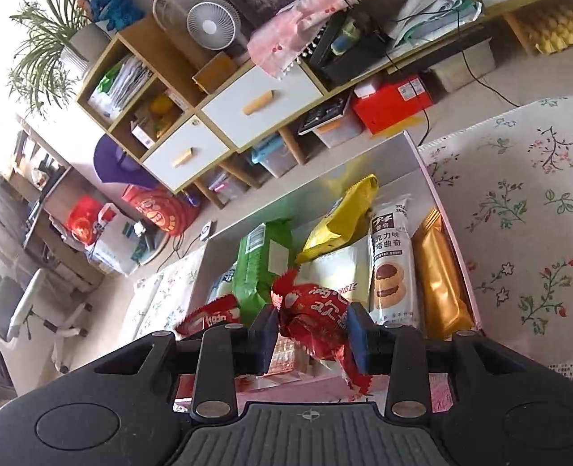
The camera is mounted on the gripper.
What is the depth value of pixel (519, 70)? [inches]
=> I'd say 27.6 inches.
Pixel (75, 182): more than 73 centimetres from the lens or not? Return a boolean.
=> true
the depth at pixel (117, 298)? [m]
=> Estimated at 1.789 metres.
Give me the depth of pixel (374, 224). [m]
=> Approximately 0.244 metres.
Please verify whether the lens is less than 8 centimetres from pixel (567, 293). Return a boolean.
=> false
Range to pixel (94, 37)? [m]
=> 0.958 metres or so.
